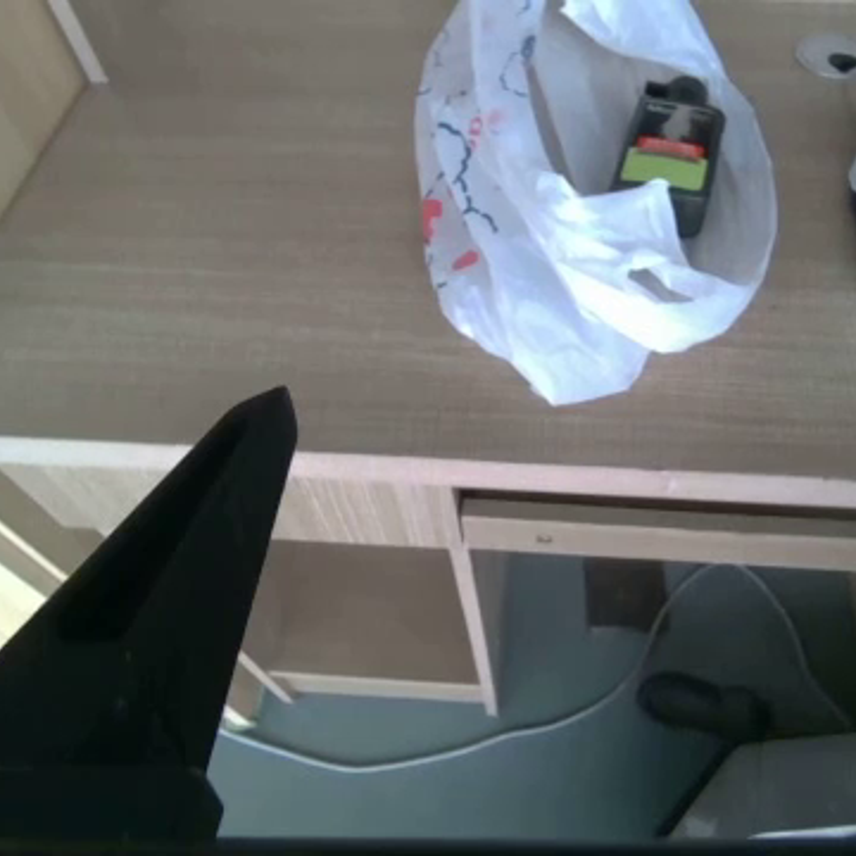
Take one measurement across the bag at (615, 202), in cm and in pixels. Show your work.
True size ≈ 21.6 cm
Edges: (424, 202), (773, 202)
Apparent size = 773 - 424 = 349 px
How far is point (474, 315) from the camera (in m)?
0.43
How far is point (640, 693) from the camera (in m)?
1.03
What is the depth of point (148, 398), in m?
0.44
